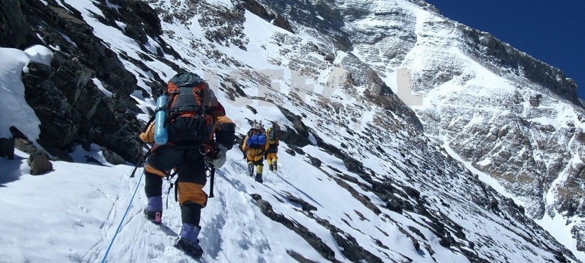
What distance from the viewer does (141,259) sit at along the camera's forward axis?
392 cm

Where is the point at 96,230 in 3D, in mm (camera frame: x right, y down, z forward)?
(-1765, 890, 3881)

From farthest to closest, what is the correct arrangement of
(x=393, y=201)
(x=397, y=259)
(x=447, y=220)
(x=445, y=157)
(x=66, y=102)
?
(x=445, y=157), (x=447, y=220), (x=393, y=201), (x=397, y=259), (x=66, y=102)

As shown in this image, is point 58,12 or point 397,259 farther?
point 58,12

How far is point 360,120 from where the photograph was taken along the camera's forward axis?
1959 inches

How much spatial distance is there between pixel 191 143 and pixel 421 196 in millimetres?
27742

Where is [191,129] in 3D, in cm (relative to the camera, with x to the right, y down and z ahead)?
(-97, -2, 415)

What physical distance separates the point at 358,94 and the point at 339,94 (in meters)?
5.17

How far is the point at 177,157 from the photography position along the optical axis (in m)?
4.19

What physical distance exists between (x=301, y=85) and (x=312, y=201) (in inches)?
1556

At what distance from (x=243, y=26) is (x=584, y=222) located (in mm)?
67101

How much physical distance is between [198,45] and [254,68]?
6.70m

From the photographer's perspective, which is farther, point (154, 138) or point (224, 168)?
point (224, 168)

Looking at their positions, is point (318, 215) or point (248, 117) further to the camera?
point (248, 117)

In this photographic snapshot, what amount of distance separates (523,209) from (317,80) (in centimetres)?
3808

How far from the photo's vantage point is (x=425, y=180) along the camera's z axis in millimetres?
39188

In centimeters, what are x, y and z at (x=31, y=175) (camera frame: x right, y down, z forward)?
(-261, 44, 430)

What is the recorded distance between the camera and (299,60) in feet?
192

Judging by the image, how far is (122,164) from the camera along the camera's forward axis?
647cm

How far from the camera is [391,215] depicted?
1727 centimetres

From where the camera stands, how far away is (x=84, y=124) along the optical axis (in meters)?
7.09

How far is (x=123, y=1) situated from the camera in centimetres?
3120

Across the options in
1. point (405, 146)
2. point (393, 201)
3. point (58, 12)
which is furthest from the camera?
point (405, 146)
